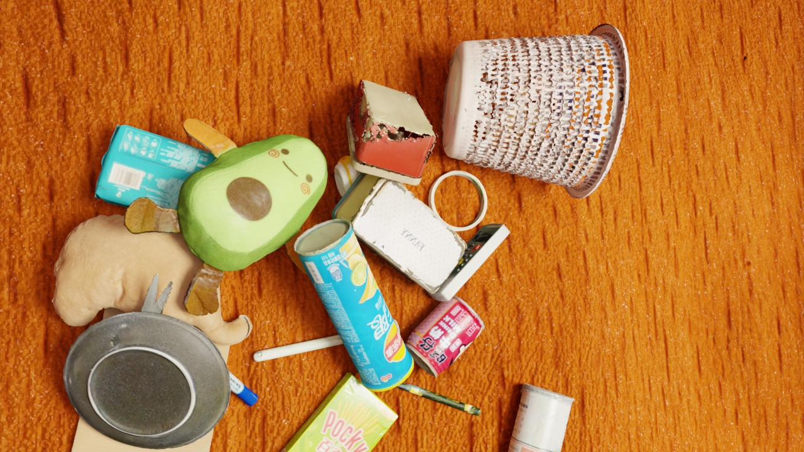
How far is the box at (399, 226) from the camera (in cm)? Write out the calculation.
Edge pixels: (350, 188), (452, 269)
Actual size across the line of sight ~ 16.5 cm
Size in pixels = sqrt((452 - 350)**2 + (269 - 188)**2) = 130 px
Focal length ~ 580 px
Distance = focal length * actual size / size in pixels = 580 * 16.5 / 130 = 73.6 cm
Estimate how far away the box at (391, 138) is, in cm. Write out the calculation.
Edge pixels: (346, 117), (434, 145)
Actual size across the line of sight ~ 11.3 cm
Size in pixels = sqrt((434 - 346)**2 + (145 - 117)**2) = 92 px
Distance = focal length * actual size / size in pixels = 580 * 11.3 / 92 = 71.2 cm
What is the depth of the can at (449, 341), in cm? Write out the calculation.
Edge pixels: (471, 307), (416, 362)
Actual size across the line of sight ~ 10.3 cm
Size in pixels = sqrt((471 - 416)**2 + (362 - 307)**2) = 78 px
Distance = focal length * actual size / size in pixels = 580 * 10.3 / 78 = 76.6 cm
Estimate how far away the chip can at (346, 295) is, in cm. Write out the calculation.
Edge pixels: (317, 224), (393, 387)
Actual size across the line of sight ~ 21.4 cm
Size in pixels = sqrt((393 - 317)**2 + (387 - 224)**2) = 180 px
Distance = focal length * actual size / size in pixels = 580 * 21.4 / 180 = 69.0 cm
